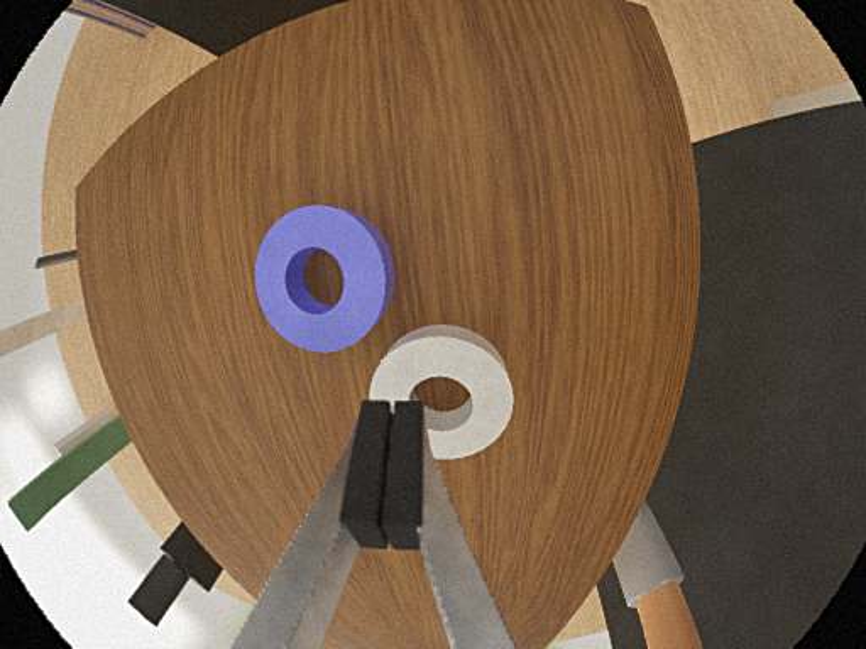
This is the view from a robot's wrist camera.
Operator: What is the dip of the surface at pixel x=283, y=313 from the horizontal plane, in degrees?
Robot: 0 degrees
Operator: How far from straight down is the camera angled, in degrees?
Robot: 17 degrees
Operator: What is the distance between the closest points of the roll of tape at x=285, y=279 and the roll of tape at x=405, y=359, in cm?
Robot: 1.4 cm
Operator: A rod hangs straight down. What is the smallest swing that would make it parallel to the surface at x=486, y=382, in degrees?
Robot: 90 degrees
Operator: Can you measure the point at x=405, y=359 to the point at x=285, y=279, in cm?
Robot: 7.0 cm
